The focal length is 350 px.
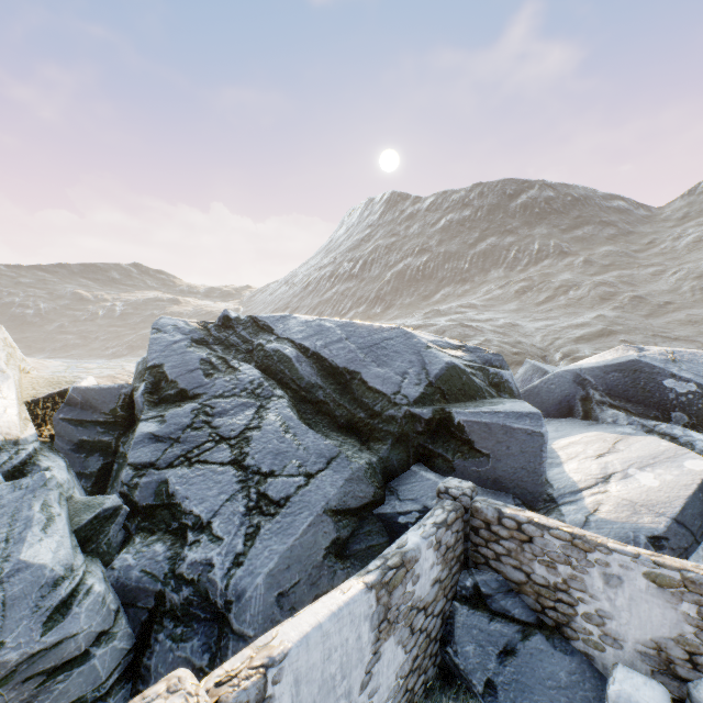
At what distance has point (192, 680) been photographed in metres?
3.50

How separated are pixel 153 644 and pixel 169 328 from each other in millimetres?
10089

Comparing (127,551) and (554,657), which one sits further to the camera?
(127,551)

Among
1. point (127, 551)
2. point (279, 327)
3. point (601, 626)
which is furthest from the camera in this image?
point (279, 327)

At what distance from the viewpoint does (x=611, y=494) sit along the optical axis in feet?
27.9

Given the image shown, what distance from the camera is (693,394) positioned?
1196cm

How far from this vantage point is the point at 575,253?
6562 cm

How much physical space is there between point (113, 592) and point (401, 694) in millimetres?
5630

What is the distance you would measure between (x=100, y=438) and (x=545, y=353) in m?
33.8

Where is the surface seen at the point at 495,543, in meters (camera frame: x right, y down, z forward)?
(2.89, 3.83, 7.03)

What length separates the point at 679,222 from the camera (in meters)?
68.2

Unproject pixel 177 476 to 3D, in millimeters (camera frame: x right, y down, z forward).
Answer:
(-4102, 2937, 8281)

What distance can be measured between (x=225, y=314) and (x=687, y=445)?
16.1 metres

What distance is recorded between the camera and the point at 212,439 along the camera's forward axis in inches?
362

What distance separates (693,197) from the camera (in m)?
73.0

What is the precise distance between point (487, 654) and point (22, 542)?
8493 millimetres

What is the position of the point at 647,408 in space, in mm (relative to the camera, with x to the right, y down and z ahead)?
(10652, 2036, 12648)

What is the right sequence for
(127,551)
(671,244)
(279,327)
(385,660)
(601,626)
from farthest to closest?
(671,244) → (279,327) → (127,551) → (601,626) → (385,660)

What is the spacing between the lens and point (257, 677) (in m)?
3.75

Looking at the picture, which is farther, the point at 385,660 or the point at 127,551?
the point at 127,551

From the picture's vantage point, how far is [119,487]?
873 centimetres

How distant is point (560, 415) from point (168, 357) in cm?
1534
